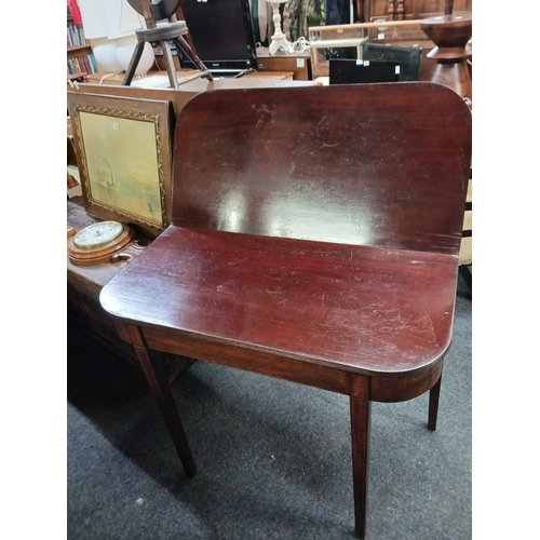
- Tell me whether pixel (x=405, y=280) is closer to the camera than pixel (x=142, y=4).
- yes
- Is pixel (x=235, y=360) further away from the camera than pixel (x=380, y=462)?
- no
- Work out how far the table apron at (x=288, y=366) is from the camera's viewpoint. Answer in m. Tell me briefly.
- It's 1.61 meters away.
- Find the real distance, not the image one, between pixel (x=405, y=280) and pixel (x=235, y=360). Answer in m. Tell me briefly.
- About 0.52 meters, straight-line.
